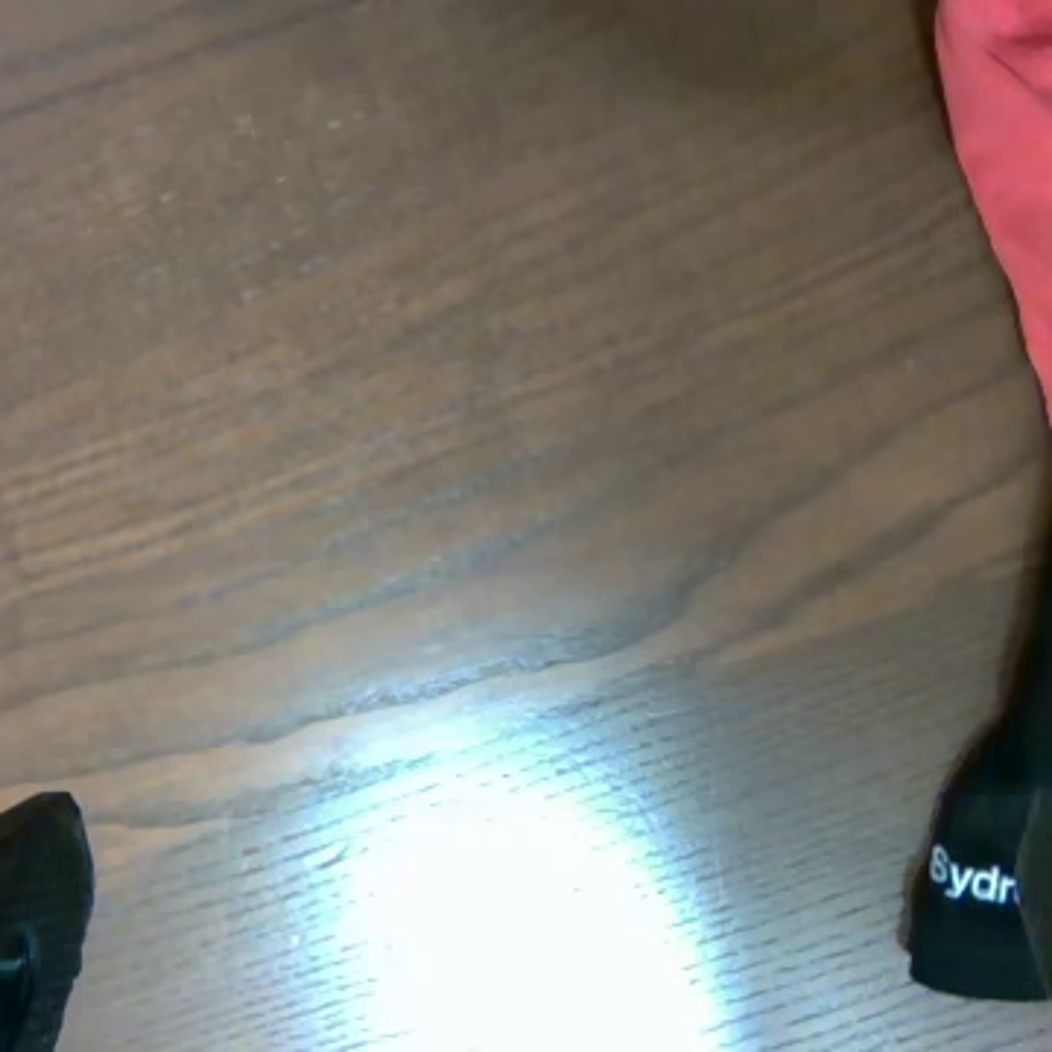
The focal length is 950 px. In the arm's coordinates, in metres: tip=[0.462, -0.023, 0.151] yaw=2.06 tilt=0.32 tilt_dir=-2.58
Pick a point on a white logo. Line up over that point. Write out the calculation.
White logo: pixel (986, 881)
Going straight down, the gripper lands at: (564, 590)
Gap right in the picture ≈ 0.113 m
Gap up in the picture ≈ -0.077 m
Picture right, in the arm's axes = (cos(yaw), sin(yaw)) = (cos(2.06), sin(2.06)) = (-0.470, 0.883)
Picture up, in the arm's axes = (-sin(yaw), cos(yaw)) = (-0.883, -0.470)
Move = gap right · picture right + gap up · picture up = 0.113 · (-0.470, 0.883) + (-0.077) · (-0.883, -0.470) = (0.015, 0.136) m
New position = tip + move = (0.462, -0.023) + (0.015, 0.136) = (0.477, 0.113) m
Distance to move = √(0.015² + 0.136²) = 0.137 m
Lined up already (within 0.02 m)? 0.137 ≥ 0.02, so no
